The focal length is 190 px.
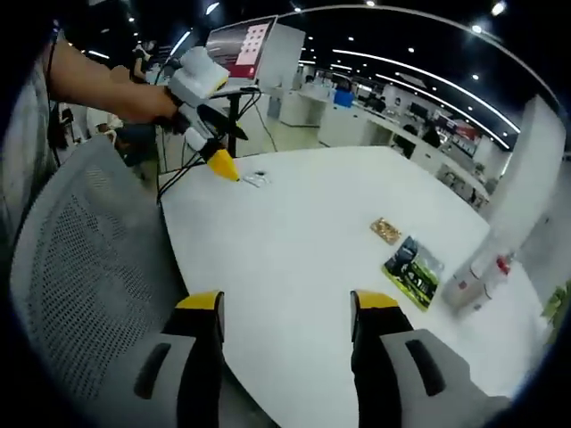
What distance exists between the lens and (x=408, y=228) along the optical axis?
38.0cm

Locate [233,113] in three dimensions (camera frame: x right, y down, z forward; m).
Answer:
(-0.205, -0.371, 0.634)

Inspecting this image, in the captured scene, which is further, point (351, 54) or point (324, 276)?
point (351, 54)

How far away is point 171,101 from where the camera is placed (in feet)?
0.66

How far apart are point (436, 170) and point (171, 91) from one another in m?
2.41

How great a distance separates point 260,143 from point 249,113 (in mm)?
469

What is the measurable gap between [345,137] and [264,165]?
2.62m

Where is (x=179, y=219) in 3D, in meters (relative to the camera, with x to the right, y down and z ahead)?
(-0.177, 0.015, 0.276)

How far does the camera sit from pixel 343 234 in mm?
327

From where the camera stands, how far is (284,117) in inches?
138.46

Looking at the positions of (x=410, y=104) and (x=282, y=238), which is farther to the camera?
(x=410, y=104)

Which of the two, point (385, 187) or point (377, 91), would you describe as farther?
point (377, 91)

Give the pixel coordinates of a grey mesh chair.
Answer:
(80,267)

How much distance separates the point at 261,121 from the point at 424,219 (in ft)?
6.45

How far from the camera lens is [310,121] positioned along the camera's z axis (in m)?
3.69

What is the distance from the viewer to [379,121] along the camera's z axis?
2.33 meters

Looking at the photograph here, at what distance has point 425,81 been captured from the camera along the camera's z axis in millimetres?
3264

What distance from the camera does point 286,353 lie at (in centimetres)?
16.2
